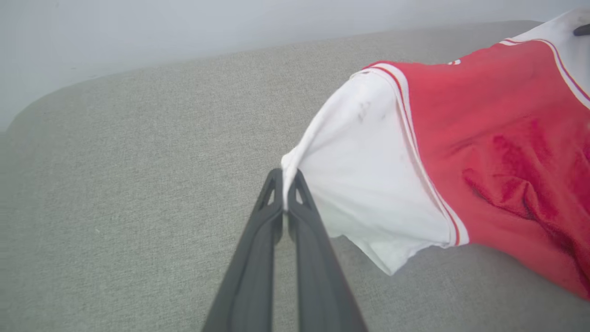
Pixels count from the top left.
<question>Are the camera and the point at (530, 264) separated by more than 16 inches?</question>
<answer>nope</answer>
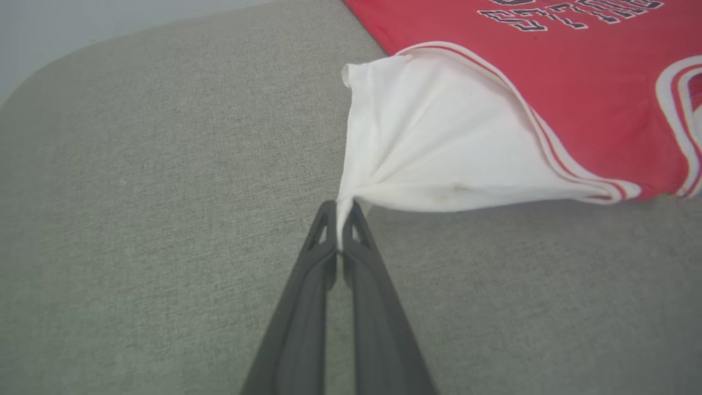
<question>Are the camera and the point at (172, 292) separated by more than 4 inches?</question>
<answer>yep</answer>
